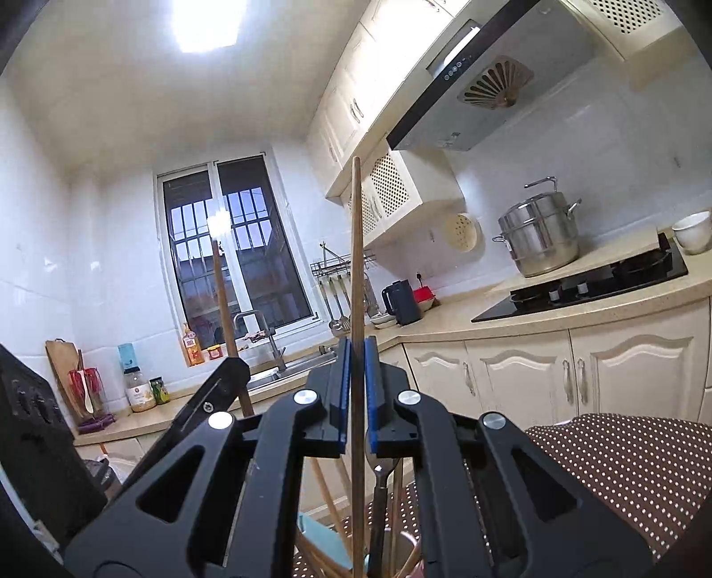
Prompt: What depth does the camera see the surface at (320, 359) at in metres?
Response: approx. 1.34 m

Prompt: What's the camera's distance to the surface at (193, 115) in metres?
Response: approx. 1.29 m

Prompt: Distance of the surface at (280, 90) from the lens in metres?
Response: approx. 1.37 m

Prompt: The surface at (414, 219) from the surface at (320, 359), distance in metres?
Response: approx. 0.90 m

